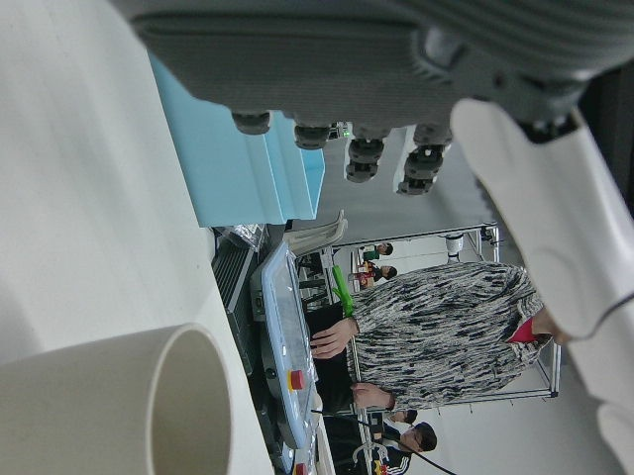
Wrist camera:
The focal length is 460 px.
Which one is farther, camera-wise: the point at x=75, y=162 or the point at x=112, y=364?
point at x=75, y=162
Give me the depth of the point at x=154, y=261. In centimetres, please.
37.3
the point at x=412, y=351 or the point at x=572, y=313 nearer to camera
point at x=572, y=313
Is the point at x=112, y=384 at a shallower depth than the point at x=230, y=322?
yep
How far would I have to move to get from the point at x=112, y=364 to the point at x=230, y=322 in a straight line? In centimetres, please.
44.9
